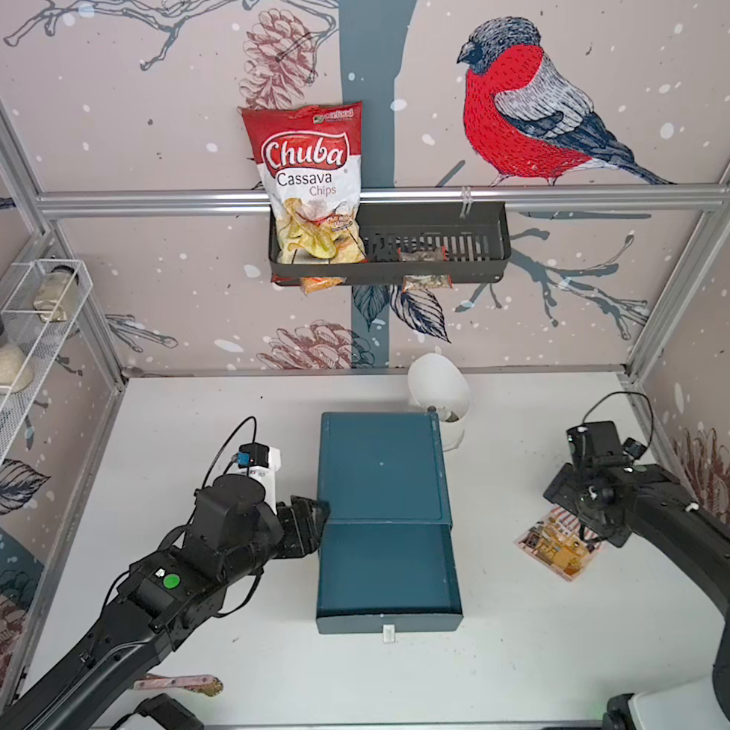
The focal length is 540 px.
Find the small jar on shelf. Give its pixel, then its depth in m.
(53, 302), 0.843 m
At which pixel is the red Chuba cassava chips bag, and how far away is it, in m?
(309, 158), 0.824 m
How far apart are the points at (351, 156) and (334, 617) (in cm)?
67.0
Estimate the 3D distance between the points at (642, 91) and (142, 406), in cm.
109.4
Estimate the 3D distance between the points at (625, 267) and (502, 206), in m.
0.361
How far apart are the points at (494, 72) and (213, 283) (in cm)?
62.7
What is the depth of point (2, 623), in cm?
87.1
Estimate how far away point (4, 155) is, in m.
0.860
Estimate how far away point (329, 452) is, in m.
0.814
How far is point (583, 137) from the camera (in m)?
0.905
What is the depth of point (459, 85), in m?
0.845
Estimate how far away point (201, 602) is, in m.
0.523
